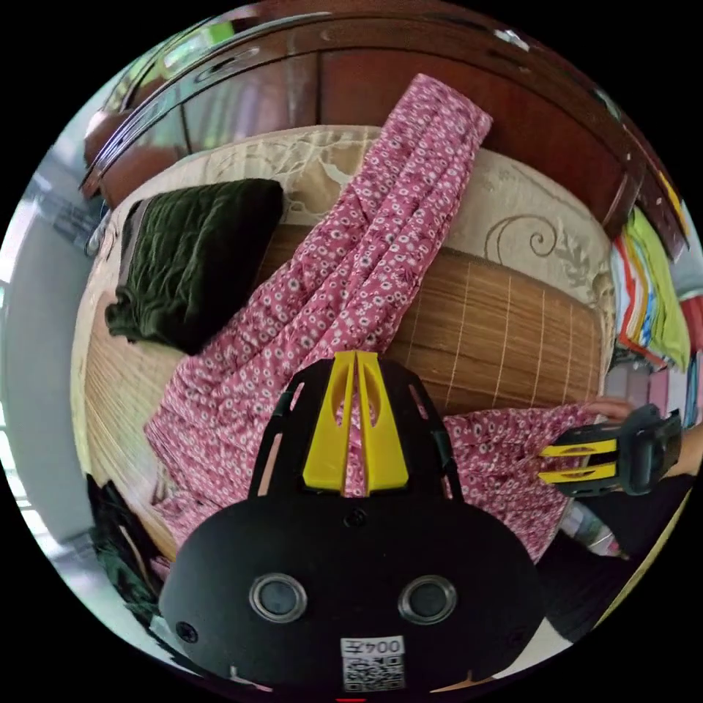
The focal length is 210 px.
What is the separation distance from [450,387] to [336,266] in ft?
0.665

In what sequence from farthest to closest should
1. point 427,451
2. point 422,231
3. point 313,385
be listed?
point 422,231 → point 313,385 → point 427,451

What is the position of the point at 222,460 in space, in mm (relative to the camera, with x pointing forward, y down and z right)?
(237, 145, -186)

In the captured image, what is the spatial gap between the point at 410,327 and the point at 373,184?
0.192m

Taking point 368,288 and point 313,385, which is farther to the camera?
point 368,288

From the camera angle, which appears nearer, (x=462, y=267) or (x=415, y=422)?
(x=415, y=422)

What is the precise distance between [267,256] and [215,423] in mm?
246

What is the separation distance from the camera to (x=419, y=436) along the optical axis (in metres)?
0.075

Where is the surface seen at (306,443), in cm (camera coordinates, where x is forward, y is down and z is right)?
(7.2, 3.1, -1.8)

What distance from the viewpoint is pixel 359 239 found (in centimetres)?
22.3

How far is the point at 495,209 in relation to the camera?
0.219 m

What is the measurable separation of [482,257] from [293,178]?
32.5 cm

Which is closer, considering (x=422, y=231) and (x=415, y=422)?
(x=415, y=422)

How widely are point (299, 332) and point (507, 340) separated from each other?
27.0cm

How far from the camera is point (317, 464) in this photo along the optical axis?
65 mm

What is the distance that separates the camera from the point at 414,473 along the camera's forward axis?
6.3 cm

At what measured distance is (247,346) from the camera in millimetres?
222

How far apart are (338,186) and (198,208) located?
224mm

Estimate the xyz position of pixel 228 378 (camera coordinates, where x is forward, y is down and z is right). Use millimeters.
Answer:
(225, 25, -154)

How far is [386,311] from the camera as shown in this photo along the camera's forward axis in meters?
0.204

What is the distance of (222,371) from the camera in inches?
8.68

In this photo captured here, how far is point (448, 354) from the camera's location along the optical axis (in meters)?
0.246

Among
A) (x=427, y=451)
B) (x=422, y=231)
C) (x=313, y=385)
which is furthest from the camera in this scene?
(x=422, y=231)
